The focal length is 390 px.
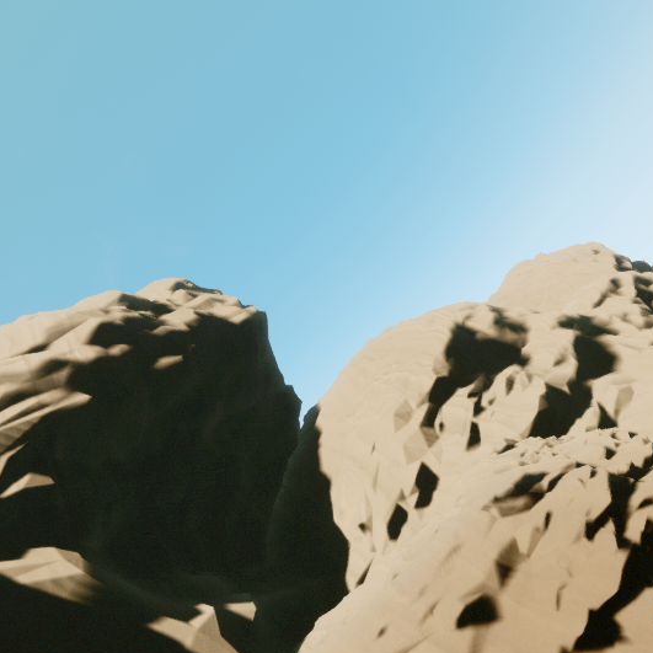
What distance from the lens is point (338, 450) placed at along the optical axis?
22772mm

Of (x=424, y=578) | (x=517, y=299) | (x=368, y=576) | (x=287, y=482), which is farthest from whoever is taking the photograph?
(x=517, y=299)

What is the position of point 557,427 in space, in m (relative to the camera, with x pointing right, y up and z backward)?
(10.29, -4.48, -18.24)

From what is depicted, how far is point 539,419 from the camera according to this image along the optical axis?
17.9 meters

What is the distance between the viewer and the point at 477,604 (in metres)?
10.0

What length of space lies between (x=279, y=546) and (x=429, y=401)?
36.1 ft

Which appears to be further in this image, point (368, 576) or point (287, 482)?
point (287, 482)

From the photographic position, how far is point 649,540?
1043 centimetres

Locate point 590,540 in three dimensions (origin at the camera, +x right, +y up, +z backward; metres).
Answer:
(6.57, -5.31, -10.36)

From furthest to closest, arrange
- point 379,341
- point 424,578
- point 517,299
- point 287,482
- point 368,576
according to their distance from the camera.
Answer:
point 517,299, point 379,341, point 287,482, point 368,576, point 424,578

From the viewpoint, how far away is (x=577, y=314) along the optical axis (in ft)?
91.9

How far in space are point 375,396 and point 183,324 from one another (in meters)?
18.1

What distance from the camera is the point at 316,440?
25.3 meters

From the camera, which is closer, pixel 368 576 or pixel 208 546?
pixel 368 576

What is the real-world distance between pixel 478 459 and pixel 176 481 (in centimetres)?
1717

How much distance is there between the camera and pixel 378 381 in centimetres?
2333

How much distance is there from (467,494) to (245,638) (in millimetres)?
9627

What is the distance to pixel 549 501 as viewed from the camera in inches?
454

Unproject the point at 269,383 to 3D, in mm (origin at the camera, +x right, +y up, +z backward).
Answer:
(-5274, -5176, -36400)

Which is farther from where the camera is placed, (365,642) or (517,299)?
(517,299)

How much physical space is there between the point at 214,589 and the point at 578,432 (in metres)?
17.2

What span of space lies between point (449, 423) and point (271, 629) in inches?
450

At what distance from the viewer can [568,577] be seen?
10.0 meters
